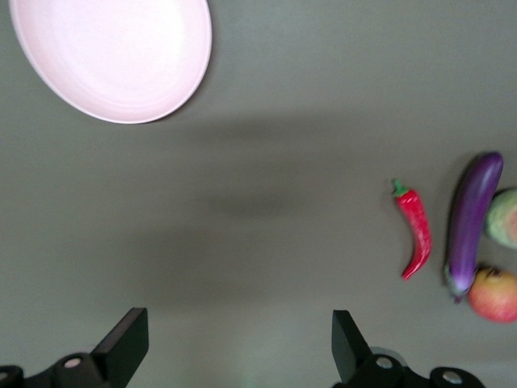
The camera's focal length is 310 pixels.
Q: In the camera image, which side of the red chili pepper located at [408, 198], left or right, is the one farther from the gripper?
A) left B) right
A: B
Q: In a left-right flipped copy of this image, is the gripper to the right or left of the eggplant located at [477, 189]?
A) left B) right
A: B
